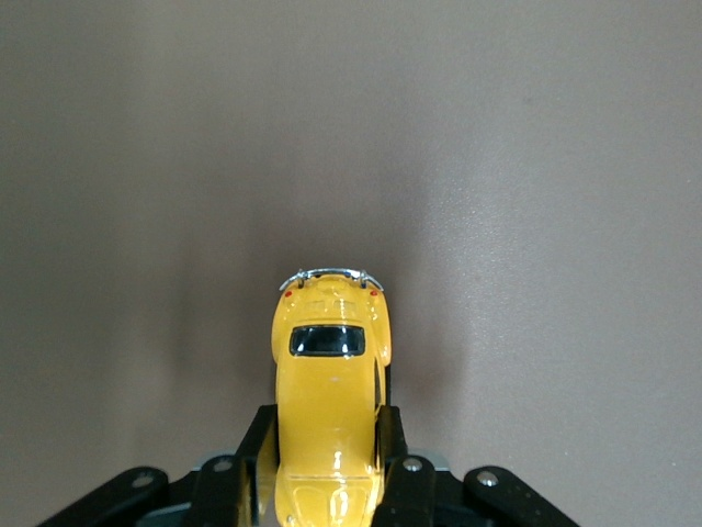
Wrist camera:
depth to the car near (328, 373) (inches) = 5.7
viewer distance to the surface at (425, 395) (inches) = 6.9
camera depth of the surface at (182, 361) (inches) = 7.1
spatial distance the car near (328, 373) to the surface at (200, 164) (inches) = 4.0
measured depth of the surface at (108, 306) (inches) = 7.1
